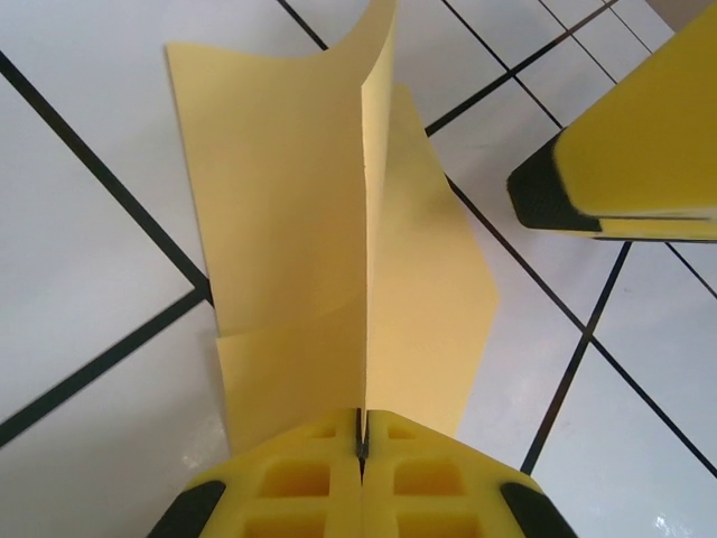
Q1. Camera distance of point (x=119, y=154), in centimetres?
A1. 11.6 cm

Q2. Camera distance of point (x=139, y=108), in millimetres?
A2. 124 mm

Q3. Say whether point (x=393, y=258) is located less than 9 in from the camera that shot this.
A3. Yep

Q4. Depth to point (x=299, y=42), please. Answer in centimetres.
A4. 16.6 cm

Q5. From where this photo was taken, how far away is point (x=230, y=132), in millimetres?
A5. 133 mm

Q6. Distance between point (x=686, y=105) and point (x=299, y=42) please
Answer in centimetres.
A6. 14.0 cm

